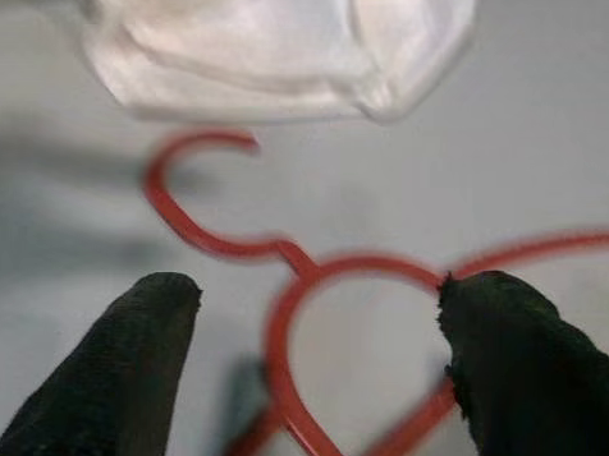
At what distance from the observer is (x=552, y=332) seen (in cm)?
7.8

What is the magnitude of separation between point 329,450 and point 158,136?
0.139 m

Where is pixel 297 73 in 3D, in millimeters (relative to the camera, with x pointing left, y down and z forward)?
(4, -78, 261)

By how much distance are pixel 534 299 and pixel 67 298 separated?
0.130m

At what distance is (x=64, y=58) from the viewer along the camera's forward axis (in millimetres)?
231

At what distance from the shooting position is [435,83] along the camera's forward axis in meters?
0.285

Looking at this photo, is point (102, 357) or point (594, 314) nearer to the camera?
point (102, 357)

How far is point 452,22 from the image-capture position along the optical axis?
341mm

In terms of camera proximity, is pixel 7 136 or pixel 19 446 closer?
pixel 19 446

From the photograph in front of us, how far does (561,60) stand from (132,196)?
0.952ft

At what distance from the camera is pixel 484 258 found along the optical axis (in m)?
0.207

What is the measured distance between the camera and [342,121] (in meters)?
0.245

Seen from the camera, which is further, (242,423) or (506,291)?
(242,423)

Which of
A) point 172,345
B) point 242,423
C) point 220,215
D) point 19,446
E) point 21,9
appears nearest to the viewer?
point 19,446

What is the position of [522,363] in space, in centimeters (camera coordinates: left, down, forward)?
(-3.2, 2.0, 7.7)

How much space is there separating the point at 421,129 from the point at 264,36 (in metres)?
0.092

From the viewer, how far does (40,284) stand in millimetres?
155

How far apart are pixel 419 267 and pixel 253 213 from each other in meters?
0.066

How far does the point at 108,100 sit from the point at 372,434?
17.1 centimetres

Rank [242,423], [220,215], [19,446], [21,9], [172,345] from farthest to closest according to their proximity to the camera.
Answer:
1. [21,9]
2. [220,215]
3. [242,423]
4. [172,345]
5. [19,446]

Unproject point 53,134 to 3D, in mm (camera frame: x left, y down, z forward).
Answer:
(99, -37, 198)

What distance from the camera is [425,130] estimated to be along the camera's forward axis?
0.254m

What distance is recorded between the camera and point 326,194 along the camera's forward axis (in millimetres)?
211
